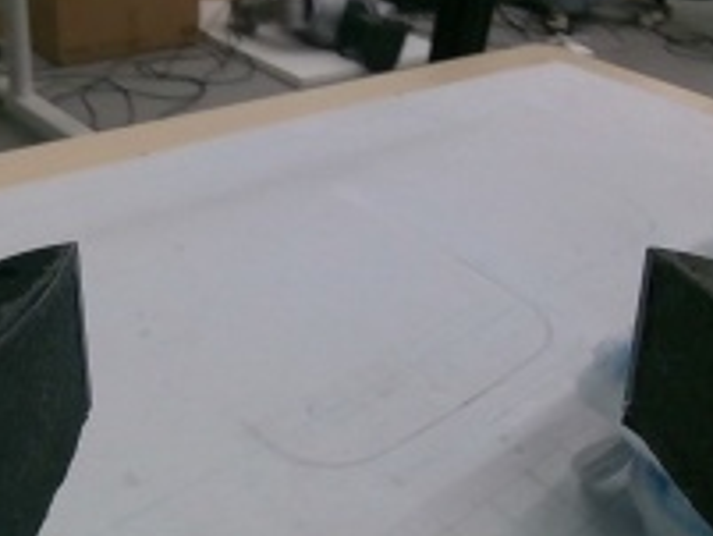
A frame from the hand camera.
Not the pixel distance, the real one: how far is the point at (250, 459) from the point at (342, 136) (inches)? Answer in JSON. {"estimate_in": 10.5}
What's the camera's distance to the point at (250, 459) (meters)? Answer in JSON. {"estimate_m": 0.243}
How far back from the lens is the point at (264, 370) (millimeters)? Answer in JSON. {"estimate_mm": 279}
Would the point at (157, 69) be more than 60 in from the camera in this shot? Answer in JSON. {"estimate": true}
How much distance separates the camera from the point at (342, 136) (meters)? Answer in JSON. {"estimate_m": 0.469}
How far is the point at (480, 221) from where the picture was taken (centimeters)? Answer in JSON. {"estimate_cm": 39.8}
